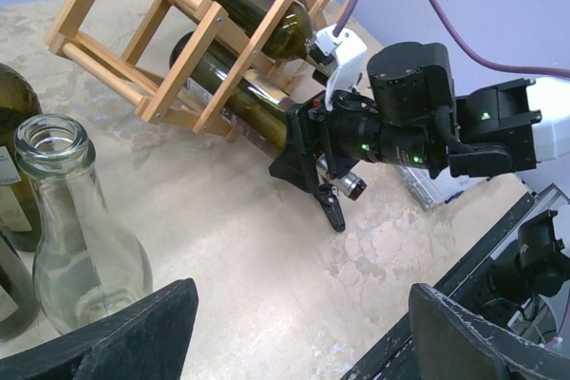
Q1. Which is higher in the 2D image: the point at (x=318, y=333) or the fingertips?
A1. the fingertips

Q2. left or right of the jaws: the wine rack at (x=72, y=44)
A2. left

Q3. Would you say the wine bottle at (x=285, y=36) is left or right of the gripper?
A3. left

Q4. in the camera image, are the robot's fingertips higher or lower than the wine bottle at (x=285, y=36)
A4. lower

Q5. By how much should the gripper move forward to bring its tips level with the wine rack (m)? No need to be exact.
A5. 0.31

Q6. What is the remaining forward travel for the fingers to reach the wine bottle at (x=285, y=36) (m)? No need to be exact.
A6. 0.42

